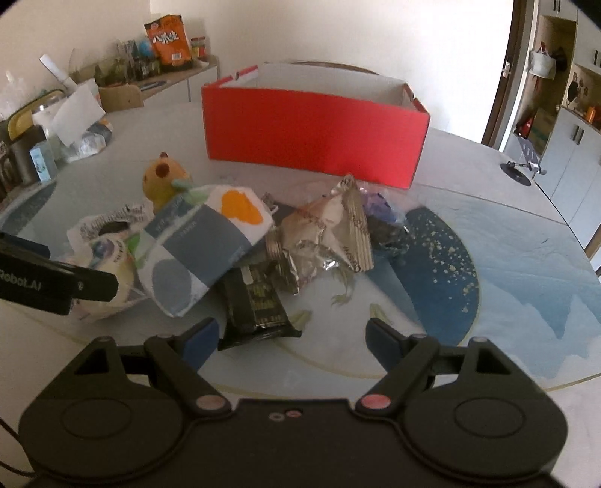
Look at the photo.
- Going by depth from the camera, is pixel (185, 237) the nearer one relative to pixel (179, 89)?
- Yes
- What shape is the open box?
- Rectangular
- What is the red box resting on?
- The red box is on the table.
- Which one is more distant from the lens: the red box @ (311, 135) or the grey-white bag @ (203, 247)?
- The red box
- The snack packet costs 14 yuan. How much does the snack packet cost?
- 14 yuan
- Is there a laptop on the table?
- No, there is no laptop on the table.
